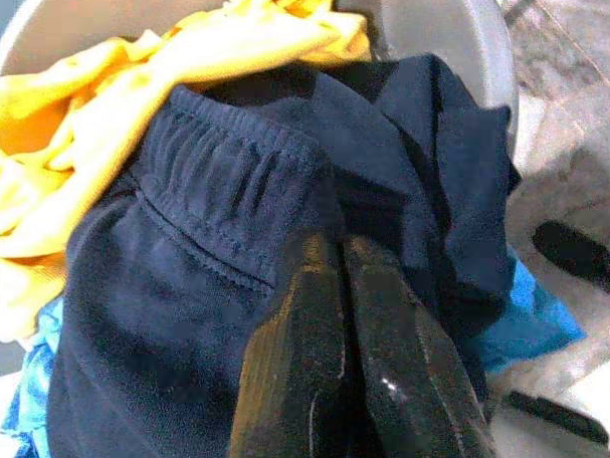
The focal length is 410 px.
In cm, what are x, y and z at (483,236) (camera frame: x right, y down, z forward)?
(5.3, 0.2, 12.0)

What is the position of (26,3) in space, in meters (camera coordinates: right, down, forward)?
(-0.180, -0.146, 0.264)

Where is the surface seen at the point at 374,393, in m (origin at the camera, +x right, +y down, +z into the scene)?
(0.009, 0.021, 0.053)

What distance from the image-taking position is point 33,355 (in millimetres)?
168

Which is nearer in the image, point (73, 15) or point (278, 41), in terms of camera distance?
point (278, 41)

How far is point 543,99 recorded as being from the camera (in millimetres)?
731

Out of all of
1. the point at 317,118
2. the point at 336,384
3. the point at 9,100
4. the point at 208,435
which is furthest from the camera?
the point at 9,100

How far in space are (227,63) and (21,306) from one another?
0.14 meters

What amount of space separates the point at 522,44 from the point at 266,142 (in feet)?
2.77

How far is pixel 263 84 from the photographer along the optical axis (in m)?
0.15

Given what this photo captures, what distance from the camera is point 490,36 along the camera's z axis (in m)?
0.19

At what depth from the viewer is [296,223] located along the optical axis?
0.328 feet

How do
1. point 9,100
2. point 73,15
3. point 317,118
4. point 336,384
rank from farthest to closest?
point 73,15 > point 9,100 > point 317,118 > point 336,384

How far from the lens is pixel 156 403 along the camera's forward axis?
95 mm

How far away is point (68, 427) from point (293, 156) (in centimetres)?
10.3

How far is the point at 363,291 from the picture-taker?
66 mm

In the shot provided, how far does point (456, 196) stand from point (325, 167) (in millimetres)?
51

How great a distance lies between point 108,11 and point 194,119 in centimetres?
23.7

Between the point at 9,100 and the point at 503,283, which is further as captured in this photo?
the point at 9,100

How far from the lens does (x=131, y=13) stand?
0.993ft

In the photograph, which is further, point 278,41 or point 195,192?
point 278,41

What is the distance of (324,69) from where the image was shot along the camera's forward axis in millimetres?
206

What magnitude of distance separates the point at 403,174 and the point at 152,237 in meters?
0.08
